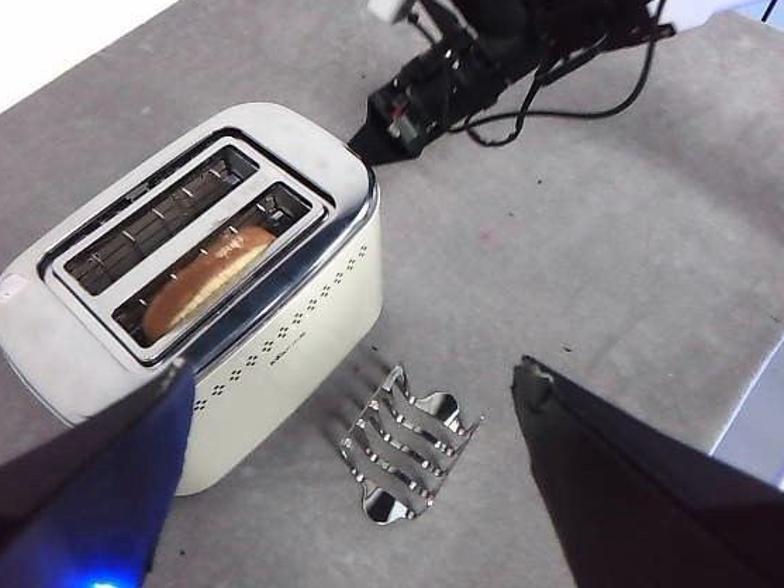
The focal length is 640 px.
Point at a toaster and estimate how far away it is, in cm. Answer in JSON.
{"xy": [258, 342], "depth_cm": 39.2}
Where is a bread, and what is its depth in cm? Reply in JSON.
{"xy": [234, 251], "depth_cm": 40.8}
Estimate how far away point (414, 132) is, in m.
0.575
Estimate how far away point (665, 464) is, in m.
0.087
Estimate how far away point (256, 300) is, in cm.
38.5
